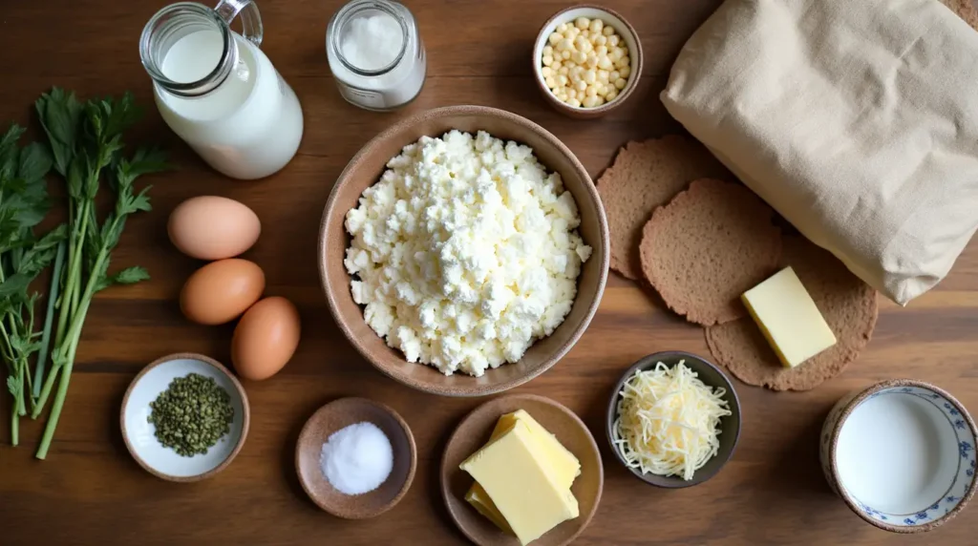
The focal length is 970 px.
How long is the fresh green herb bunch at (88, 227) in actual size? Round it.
9 inches.
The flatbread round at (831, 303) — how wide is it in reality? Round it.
4 inches.
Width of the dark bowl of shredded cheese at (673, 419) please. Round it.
3 inches.
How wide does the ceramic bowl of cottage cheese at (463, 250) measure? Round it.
7 inches.
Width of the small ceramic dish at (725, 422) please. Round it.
3 inches.
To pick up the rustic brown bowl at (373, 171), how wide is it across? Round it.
7 inches.
